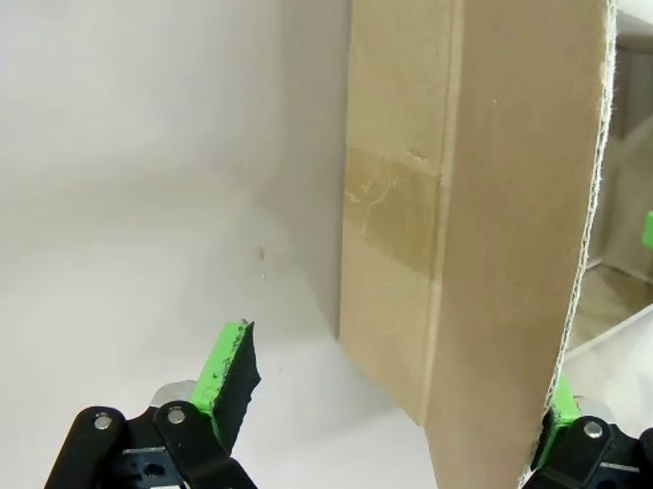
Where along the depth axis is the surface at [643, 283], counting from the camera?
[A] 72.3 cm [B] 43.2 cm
B
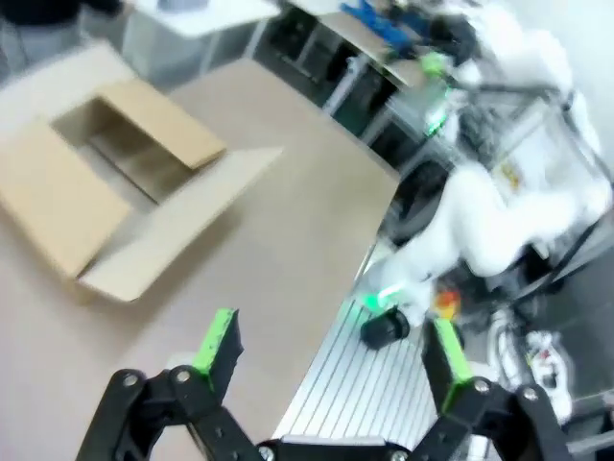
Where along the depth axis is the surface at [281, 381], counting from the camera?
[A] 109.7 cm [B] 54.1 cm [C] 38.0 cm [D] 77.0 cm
B
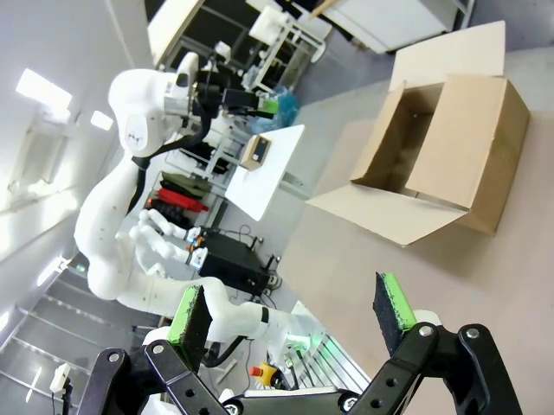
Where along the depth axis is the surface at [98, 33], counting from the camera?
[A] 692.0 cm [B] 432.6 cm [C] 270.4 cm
C
